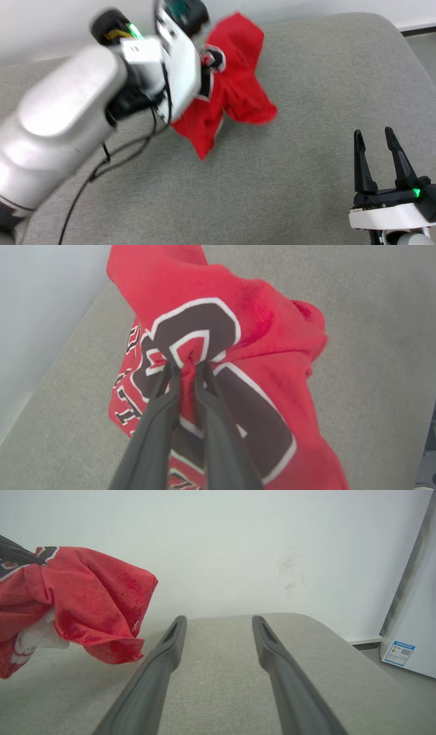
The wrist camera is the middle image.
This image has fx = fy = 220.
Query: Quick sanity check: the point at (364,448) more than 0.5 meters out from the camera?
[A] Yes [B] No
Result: [B]
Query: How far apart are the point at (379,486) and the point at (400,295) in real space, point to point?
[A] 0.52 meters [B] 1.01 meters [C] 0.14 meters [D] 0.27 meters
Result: [D]
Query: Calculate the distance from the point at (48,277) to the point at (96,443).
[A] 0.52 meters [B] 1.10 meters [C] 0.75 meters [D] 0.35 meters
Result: [D]
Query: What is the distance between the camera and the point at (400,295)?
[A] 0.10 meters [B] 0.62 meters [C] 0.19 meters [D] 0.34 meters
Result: [D]
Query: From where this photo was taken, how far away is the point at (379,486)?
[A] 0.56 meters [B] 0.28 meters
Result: [B]
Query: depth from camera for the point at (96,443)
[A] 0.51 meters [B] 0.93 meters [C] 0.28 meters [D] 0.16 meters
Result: [C]
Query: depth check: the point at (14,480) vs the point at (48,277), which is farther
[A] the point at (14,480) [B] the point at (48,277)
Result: [B]
